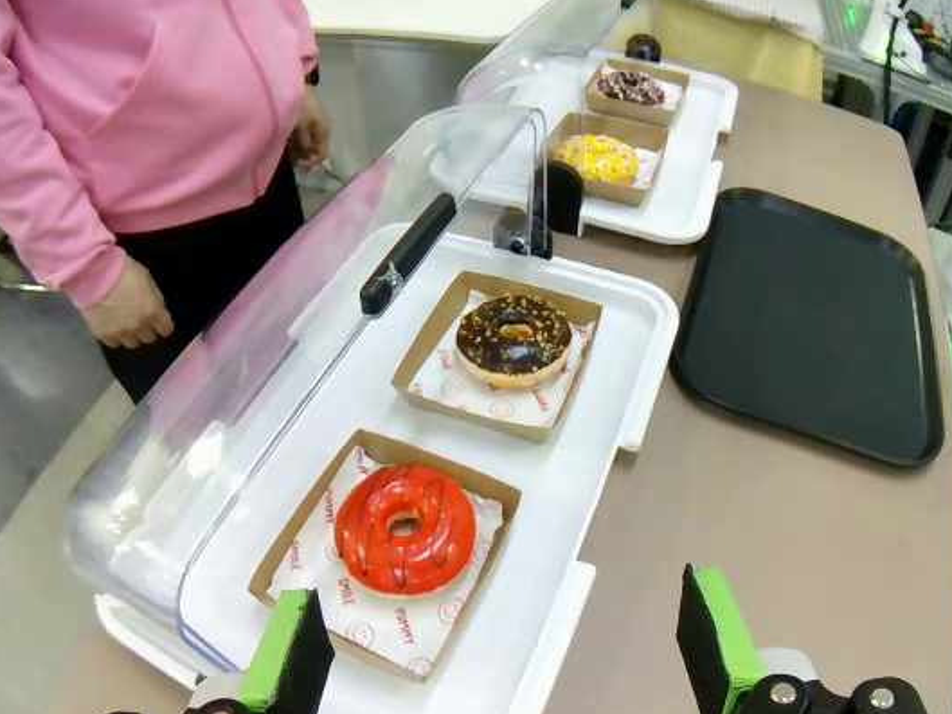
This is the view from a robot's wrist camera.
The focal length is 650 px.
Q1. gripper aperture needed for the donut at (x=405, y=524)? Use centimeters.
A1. It's about 9.0 centimeters across.

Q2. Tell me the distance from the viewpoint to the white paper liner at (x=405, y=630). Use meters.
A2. I'd estimate 0.403 meters.

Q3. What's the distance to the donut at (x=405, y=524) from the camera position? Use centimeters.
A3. Estimated at 42.7 centimeters.

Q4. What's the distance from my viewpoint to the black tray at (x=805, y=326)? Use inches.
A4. Roughly 22.1 inches from the viewpoint.

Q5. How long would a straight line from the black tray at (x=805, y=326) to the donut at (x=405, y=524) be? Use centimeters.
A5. I'd say 42.2 centimeters.

